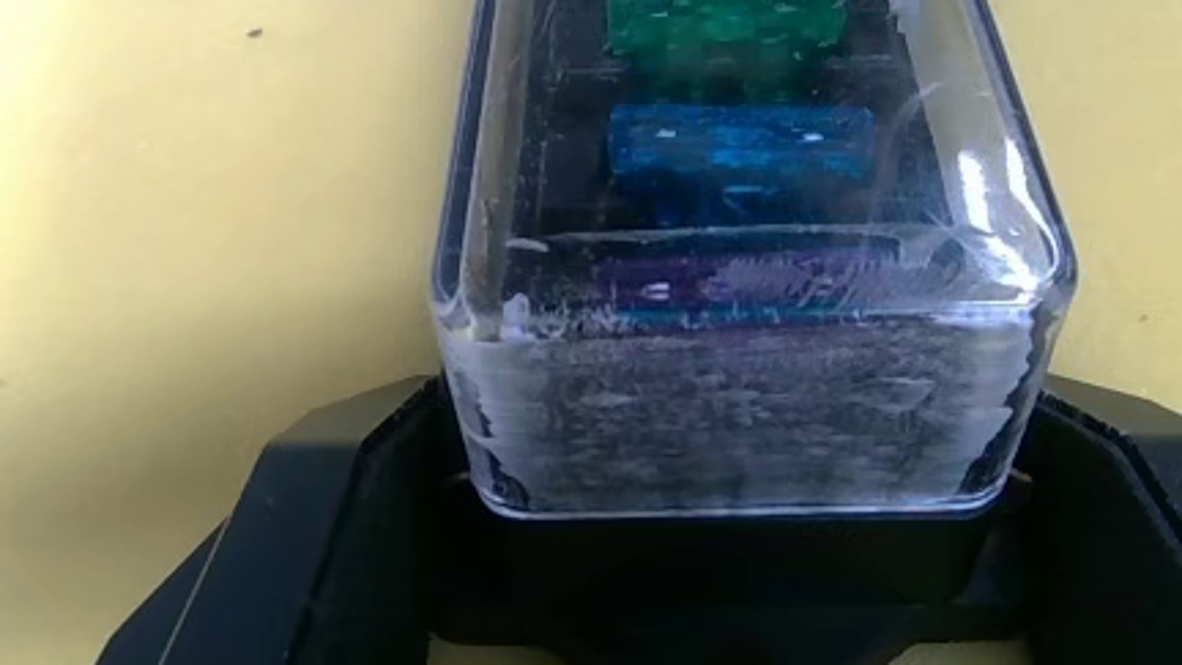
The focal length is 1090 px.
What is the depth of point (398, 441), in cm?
7.7
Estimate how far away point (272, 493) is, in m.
0.069
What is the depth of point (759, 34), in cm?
8.4
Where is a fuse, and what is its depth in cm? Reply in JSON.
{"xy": [688, 36], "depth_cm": 8.5}
